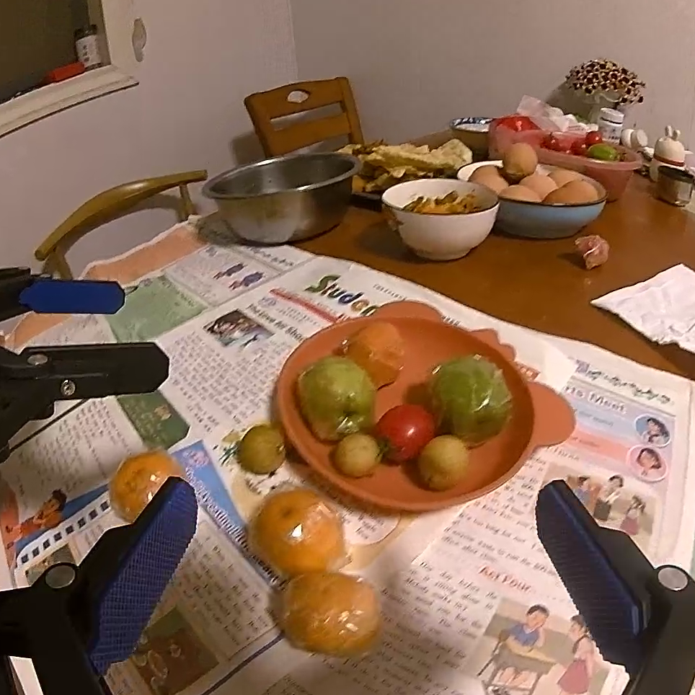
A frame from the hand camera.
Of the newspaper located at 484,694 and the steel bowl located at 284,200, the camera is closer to the newspaper.
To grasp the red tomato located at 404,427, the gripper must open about 3cm.
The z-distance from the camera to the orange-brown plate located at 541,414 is 22cm.
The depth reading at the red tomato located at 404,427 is 22cm.
